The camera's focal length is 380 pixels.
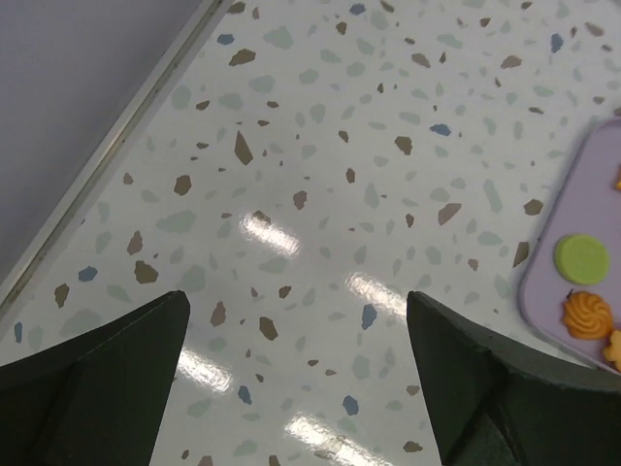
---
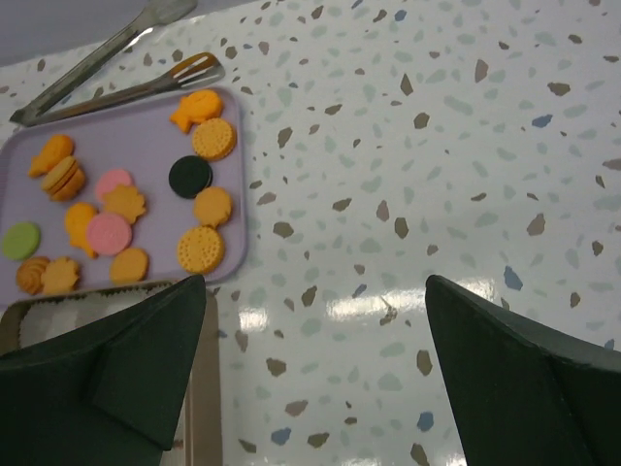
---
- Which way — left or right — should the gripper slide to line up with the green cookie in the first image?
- right
